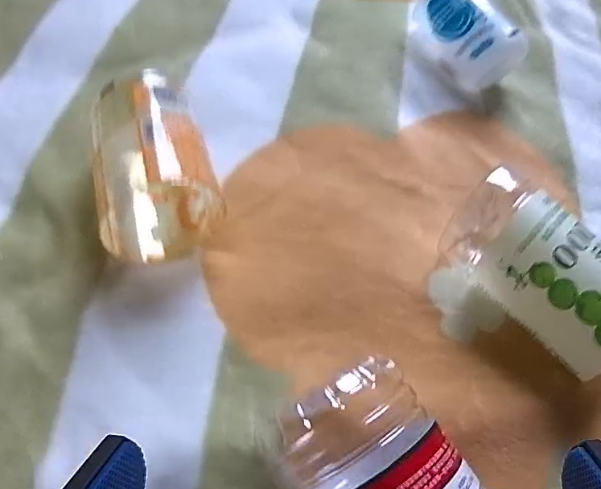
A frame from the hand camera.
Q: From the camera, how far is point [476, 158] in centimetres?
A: 31.3cm
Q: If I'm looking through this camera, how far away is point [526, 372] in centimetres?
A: 23.1cm
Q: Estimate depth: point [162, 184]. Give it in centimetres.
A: 20.8cm
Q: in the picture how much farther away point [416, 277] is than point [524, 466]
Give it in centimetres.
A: 5.4cm
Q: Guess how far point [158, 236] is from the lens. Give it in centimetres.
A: 23.8cm
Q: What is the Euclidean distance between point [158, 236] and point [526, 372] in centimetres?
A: 19.9cm
